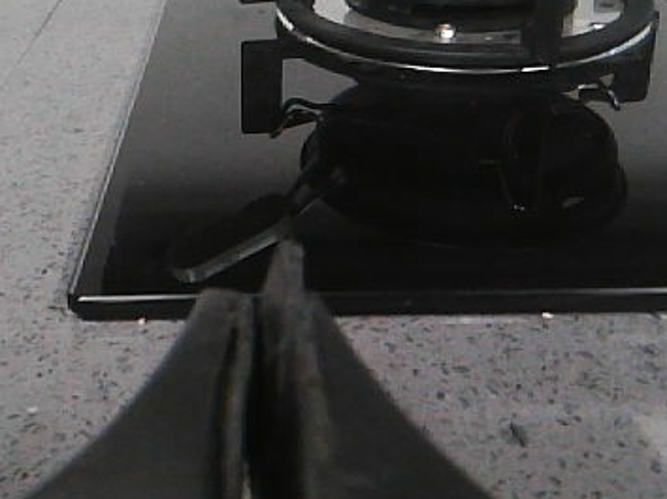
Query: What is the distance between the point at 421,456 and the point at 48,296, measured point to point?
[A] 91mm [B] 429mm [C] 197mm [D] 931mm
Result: C
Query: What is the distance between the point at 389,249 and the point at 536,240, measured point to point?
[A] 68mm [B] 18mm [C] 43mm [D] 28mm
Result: C
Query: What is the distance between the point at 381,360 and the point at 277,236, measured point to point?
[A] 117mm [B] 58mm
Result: B
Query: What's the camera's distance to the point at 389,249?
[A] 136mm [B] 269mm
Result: B
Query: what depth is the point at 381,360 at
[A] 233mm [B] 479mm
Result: A
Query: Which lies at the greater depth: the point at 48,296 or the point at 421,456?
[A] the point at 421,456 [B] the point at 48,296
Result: B
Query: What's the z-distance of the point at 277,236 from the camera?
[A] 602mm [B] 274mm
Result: B
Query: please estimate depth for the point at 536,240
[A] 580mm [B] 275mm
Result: B
